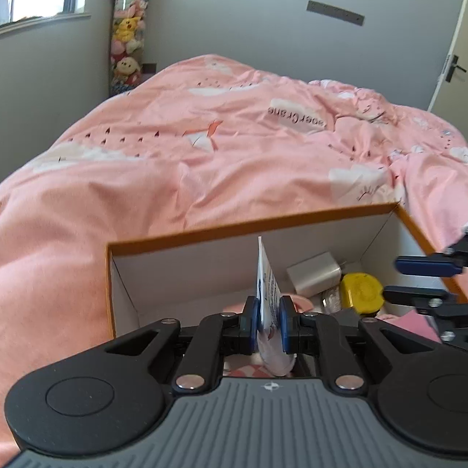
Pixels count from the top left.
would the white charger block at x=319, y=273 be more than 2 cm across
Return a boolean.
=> true
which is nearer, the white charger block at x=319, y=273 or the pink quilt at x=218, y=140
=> the white charger block
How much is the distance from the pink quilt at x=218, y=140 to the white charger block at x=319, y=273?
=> about 34.8 cm
